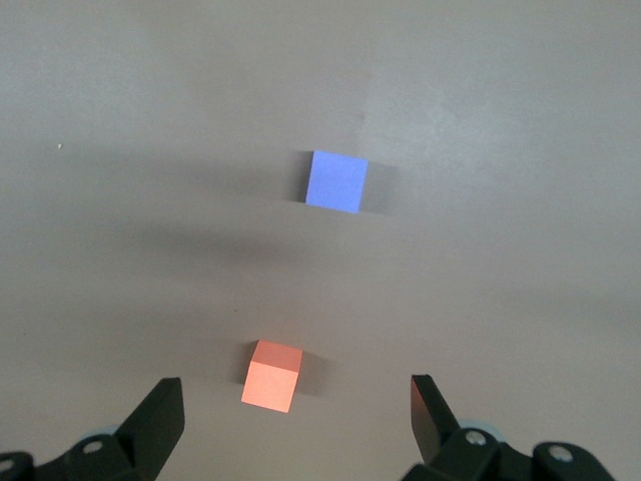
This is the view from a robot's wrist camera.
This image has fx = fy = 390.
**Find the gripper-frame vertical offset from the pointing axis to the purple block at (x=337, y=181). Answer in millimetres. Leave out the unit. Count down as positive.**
-95

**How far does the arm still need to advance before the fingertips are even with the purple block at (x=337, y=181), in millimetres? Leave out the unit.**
274

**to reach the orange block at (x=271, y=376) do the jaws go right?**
no

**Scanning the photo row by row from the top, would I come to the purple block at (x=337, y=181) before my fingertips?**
yes

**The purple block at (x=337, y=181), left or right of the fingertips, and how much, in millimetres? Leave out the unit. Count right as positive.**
29

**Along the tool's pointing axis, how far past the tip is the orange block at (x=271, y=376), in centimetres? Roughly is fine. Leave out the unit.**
30

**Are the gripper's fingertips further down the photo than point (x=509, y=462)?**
no

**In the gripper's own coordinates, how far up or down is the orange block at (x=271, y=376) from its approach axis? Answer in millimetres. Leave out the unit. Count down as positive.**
143

